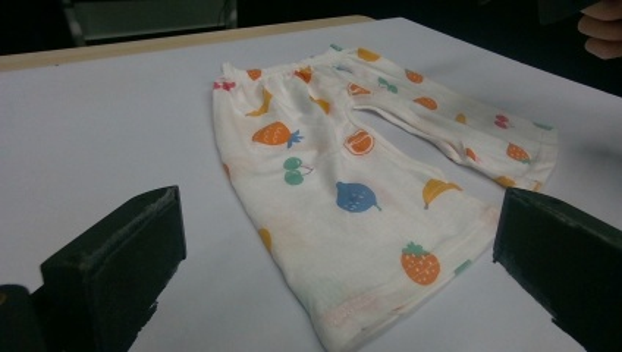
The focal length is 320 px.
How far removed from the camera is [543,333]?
0.17 metres

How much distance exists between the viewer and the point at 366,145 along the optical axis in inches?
10.54

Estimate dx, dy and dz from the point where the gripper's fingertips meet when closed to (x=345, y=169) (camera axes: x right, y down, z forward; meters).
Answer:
(0.016, -0.013, 0.128)

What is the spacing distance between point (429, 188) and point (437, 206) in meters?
0.02

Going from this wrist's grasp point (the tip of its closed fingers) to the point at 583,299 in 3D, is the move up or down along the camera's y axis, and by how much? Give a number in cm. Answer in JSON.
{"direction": "down", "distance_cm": 1.7}

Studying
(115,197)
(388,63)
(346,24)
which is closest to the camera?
(115,197)

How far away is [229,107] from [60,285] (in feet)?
0.83

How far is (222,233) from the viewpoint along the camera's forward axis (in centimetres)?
19.0

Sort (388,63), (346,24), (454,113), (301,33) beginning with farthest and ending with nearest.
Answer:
(346,24) → (301,33) → (388,63) → (454,113)

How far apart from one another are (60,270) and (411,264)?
17.4 cm

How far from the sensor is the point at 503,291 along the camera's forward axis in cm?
18.6

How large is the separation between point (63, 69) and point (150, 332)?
298 mm

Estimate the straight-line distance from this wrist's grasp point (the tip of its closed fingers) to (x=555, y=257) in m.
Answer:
0.06

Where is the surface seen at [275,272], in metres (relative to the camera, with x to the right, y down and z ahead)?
(-0.020, 0.053, 0.175)

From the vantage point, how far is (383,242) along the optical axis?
198mm

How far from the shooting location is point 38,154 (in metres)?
0.22

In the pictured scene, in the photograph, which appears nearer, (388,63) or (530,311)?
(530,311)

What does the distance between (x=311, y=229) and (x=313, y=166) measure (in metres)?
0.06

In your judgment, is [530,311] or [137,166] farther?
[137,166]

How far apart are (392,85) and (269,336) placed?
31.6cm

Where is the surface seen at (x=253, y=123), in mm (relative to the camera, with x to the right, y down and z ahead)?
(-51, -46, 279)

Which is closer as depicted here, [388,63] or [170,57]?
[170,57]

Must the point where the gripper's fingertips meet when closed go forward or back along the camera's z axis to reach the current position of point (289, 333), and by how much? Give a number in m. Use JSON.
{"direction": "forward", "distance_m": 0.038}

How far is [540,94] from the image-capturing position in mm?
428

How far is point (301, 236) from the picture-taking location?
0.19 metres

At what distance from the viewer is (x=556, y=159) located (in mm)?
304

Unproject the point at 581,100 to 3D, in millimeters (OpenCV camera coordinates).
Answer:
(370, -104, 432)
